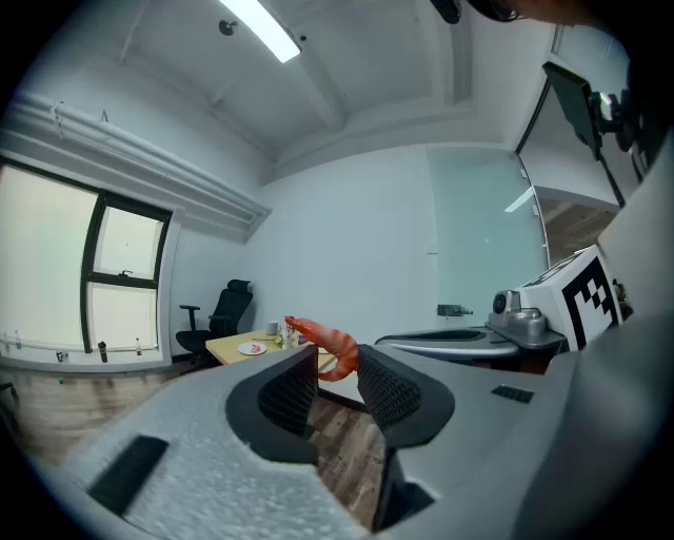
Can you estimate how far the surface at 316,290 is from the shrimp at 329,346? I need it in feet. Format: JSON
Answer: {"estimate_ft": 4.7}
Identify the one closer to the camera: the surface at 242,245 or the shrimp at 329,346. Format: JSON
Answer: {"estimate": "shrimp at 329,346"}
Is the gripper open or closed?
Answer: The gripper is mostly closed, with its jaws gripping an object.
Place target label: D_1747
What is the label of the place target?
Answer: The place target is labelled D_1747.
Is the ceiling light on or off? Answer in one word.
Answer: On
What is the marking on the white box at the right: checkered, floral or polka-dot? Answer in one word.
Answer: Checkered
